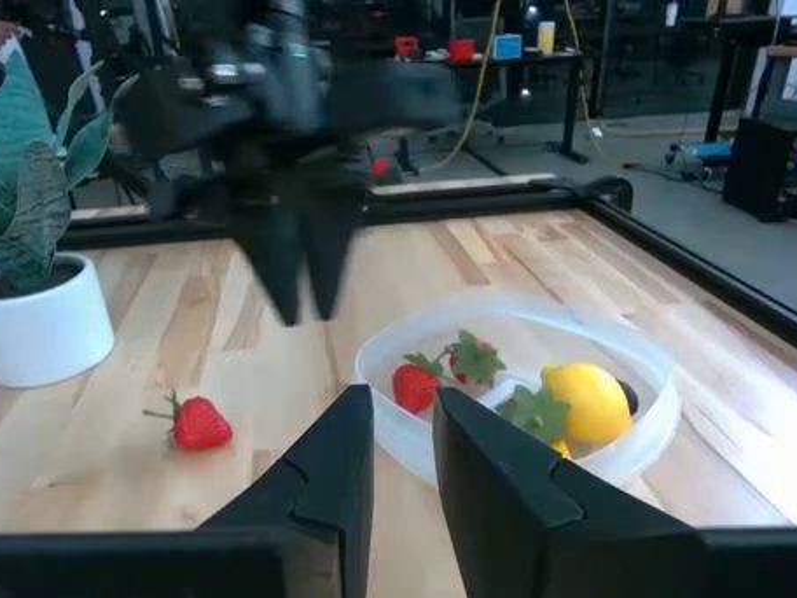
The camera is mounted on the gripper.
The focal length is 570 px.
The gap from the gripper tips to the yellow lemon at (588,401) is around 24 cm.
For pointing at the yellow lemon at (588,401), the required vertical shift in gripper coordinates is down.
